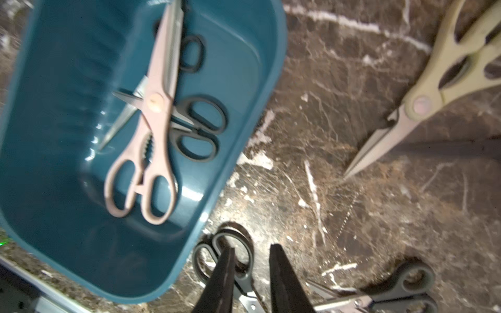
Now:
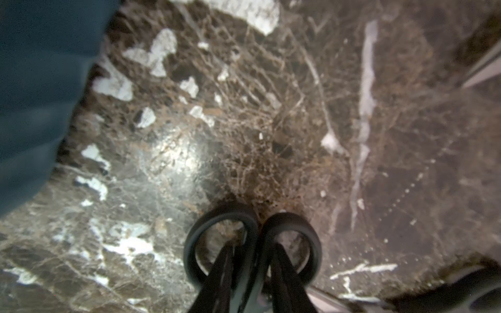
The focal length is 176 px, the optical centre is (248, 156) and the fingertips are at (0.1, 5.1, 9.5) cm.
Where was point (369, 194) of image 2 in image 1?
[327, 224]
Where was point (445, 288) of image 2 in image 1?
[391, 276]
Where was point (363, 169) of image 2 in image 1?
[320, 213]
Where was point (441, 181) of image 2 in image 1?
[360, 214]
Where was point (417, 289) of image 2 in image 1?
[376, 280]
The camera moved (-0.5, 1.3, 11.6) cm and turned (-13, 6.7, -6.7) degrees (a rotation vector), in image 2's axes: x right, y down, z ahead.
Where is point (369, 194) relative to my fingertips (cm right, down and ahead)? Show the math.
In image 1: (327, 224)
Lens distortion: small
Without the rotation = (327, 224) rotated by (13, -6.7, 6.7) degrees = (294, 186)
Shift in x = 294 - 369 = -75 px
Pixels from centre = 294 - 248 = 46 px
Depth = (focal length × move right - pixels from centre × move ahead) / shift = (176 × (-0.5) - 46 × 11.6) / (-75) = (-88 - 533.6) / (-75) = -621.6 / (-75) = 8.3 cm
Right of the camera = (x - centre x) × depth / focal length = (369 - 248) × 8.3 / 176 = 5.7 cm
Down from the camera = (y - centre y) × depth / focal length = (194 - 156) × 8.3 / 176 = 1.8 cm
From the fingertips = (right, down, depth) - fingertips = (5.7, 1.8, 8.3) - (0.1, 5.1, 9.5) = (5.6, -3.3, -1.2) cm
Between the fingers? no
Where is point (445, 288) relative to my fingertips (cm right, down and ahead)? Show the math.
In image 1: (391, 276)
Lens distortion: small
Without the rotation = (391, 276) rotated by (13, -6.7, 6.7) degrees = (336, 230)
Shift in x = 336 - 445 = -109 px
Pixels from centre = 336 - 248 = 88 px
Depth = (focal length × move right - pixels from centre × move ahead) / shift = (176 × (-0.5) - 88 × 11.6) / (-109) = (-88 - 1020.8) / (-109) = -1108.8 / (-109) = 10.2 cm
Right of the camera ≈ 11.5 cm
Down from the camera ≈ 7.1 cm
From the fingertips = (right, down, depth) - fingertips = (11.5, 7.1, 10.2) - (0.1, 5.1, 9.5) = (11.4, 2.0, 0.7) cm
Between the fingers? no
